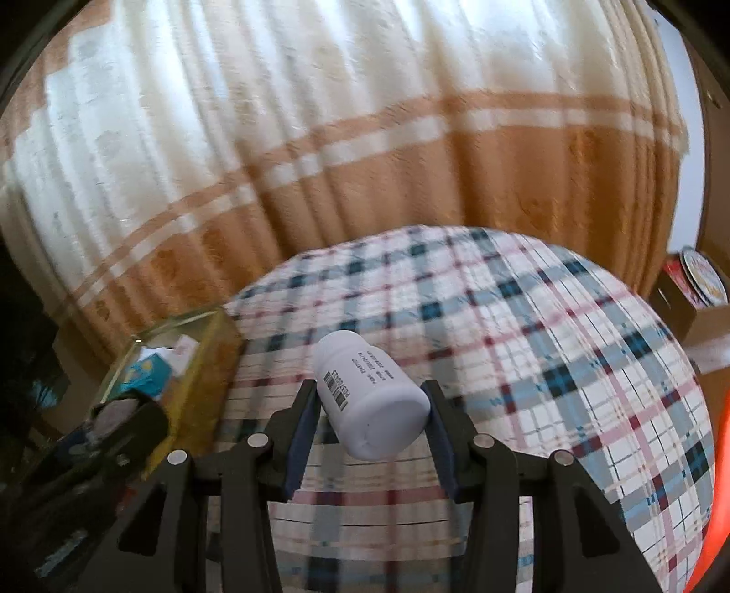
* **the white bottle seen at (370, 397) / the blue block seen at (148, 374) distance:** 293 mm
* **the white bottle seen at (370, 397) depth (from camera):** 86 mm
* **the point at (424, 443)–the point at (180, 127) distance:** 635 mm
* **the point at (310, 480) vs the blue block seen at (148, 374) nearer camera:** the point at (310, 480)
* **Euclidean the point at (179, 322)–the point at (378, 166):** 354 mm
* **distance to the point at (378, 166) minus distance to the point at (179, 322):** 78 mm
